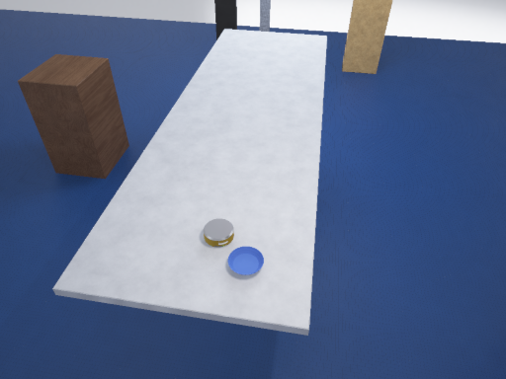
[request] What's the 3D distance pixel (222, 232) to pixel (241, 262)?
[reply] ~10 centimetres
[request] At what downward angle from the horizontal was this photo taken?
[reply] ~41°
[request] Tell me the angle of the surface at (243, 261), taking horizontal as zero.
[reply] ~0°
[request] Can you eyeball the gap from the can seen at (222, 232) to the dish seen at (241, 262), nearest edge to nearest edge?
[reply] ~3 centimetres
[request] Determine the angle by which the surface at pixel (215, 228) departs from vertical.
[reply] ~90°
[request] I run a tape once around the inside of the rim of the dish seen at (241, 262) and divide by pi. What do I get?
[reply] ~9 centimetres
